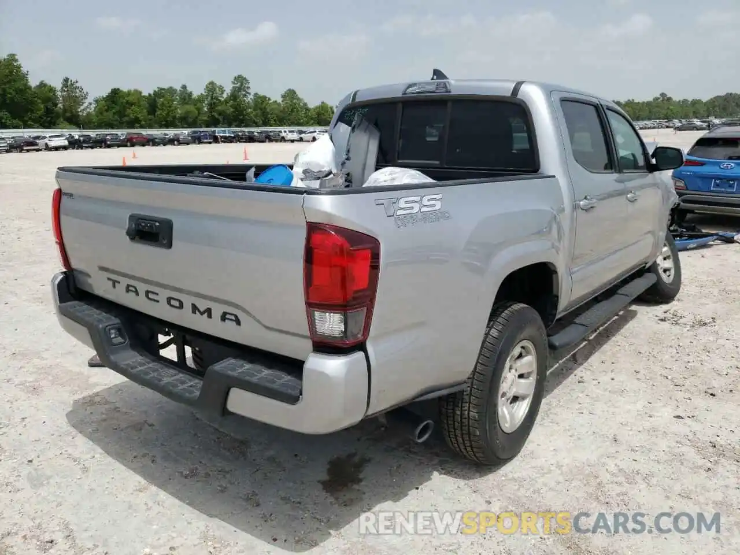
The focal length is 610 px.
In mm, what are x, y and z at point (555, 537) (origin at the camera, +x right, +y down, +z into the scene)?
(850, 1192, 2816)

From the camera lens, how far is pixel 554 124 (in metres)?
3.82

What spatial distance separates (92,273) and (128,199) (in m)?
0.63

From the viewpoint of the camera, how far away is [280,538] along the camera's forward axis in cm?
279

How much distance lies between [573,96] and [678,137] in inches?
2441

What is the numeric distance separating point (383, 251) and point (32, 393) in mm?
3191

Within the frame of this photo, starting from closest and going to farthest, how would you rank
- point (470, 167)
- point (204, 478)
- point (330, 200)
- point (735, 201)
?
point (330, 200) < point (204, 478) < point (470, 167) < point (735, 201)

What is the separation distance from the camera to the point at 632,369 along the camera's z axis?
474cm

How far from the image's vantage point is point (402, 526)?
2.89m

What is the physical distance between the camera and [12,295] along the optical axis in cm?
665

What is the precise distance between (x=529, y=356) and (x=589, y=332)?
88 centimetres

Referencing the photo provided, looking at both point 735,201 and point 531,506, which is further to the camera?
point 735,201

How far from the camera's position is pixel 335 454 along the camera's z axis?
11.6ft

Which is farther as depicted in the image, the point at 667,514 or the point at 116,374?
the point at 116,374

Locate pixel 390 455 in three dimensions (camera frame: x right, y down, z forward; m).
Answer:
(0.12, 1.02, 3.52)

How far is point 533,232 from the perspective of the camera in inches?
131

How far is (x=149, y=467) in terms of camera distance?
3.38 meters

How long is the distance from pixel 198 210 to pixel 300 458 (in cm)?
157

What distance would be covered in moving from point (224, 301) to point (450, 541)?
149 cm

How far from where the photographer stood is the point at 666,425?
3838 mm

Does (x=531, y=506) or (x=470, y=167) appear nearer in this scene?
(x=531, y=506)

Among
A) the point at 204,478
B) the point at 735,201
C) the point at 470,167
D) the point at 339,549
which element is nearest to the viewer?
the point at 339,549

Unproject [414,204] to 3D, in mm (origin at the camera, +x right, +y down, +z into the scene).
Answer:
(185, -303, 2568)
